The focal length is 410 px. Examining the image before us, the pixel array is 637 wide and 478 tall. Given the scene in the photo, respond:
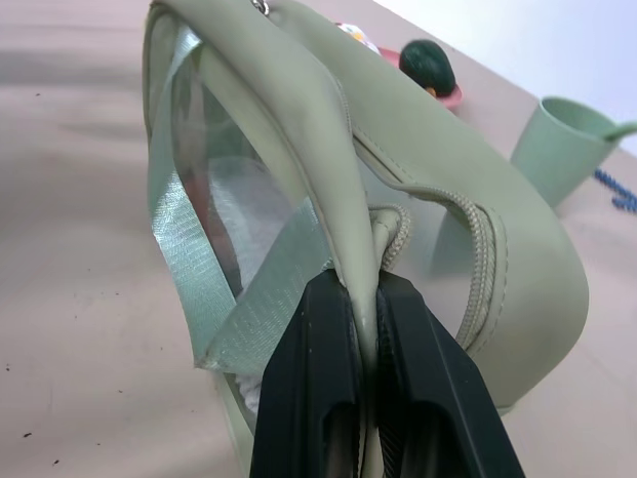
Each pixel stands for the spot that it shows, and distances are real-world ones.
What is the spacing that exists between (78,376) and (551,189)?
0.381 meters

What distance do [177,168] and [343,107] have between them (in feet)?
0.393

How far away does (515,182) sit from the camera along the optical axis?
10.9cm

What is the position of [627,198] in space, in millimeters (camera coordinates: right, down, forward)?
(354, -46, 463)

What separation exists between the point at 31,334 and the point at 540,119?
382 millimetres

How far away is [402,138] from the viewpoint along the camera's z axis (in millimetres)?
124

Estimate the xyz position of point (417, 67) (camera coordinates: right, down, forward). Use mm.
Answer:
(130, -225, 530)

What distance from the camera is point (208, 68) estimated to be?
0.489 feet

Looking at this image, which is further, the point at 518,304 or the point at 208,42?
the point at 208,42

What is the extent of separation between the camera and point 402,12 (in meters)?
0.780

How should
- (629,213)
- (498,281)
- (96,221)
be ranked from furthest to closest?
(629,213)
(96,221)
(498,281)

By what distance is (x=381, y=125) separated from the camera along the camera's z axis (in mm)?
128

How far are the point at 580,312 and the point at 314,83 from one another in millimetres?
90

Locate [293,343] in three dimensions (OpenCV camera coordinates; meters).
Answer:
(-0.004, 0.018, 0.068)

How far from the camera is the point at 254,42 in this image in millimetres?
125

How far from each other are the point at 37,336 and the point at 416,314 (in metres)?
0.218

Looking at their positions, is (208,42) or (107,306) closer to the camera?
(208,42)

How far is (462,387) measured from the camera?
0.206 ft

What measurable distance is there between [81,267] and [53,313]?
3.4cm

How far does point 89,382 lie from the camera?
19.9 centimetres

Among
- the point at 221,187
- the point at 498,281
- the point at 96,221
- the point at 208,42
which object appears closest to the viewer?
the point at 498,281

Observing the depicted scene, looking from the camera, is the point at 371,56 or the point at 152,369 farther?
the point at 152,369

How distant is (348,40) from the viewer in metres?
0.153
